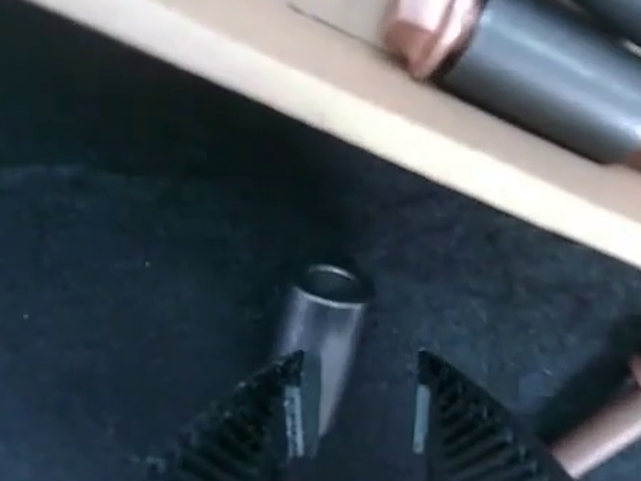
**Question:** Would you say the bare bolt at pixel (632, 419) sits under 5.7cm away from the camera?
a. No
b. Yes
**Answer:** a. No

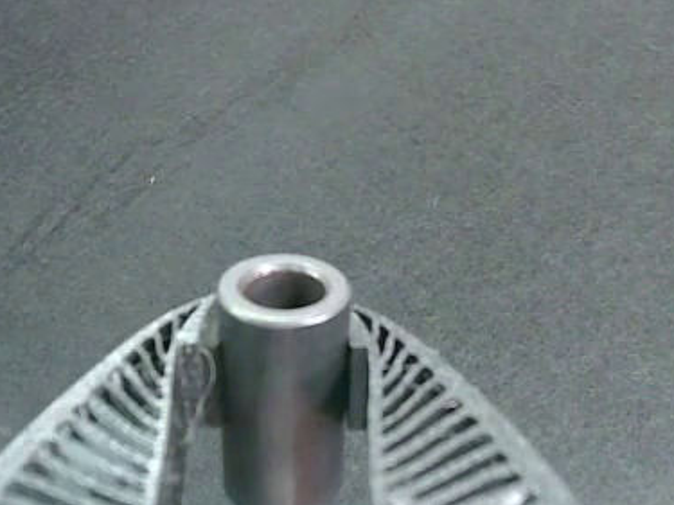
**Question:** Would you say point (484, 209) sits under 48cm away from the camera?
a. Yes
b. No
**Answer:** a. Yes

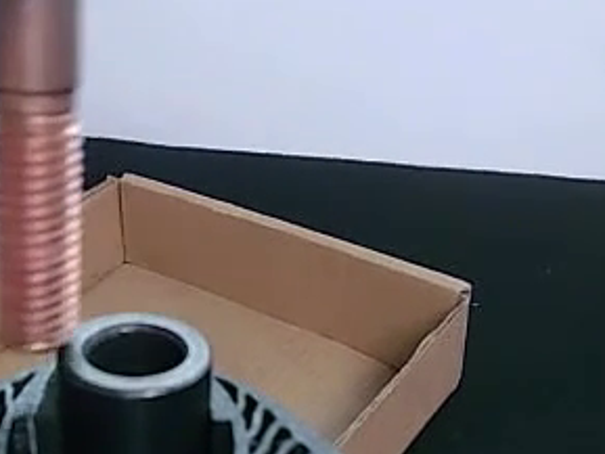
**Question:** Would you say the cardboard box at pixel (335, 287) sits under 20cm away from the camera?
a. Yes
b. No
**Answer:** b. No

